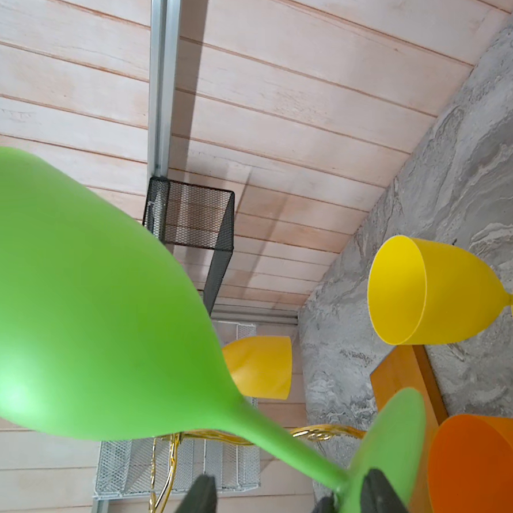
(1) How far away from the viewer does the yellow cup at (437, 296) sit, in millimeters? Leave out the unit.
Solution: 282
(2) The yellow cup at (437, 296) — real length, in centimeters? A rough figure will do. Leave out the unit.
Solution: 11
